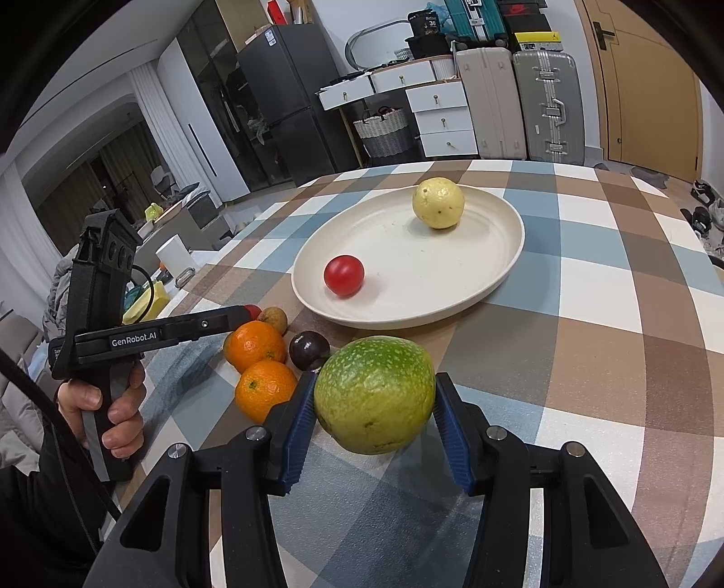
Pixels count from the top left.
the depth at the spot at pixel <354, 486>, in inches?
5.0 inches
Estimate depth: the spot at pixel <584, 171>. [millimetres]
290 millimetres
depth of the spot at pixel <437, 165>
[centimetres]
42.8 centimetres
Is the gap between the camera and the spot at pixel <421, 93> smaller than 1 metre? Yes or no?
no
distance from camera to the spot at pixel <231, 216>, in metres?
3.204 metres
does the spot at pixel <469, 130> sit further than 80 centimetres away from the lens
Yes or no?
yes
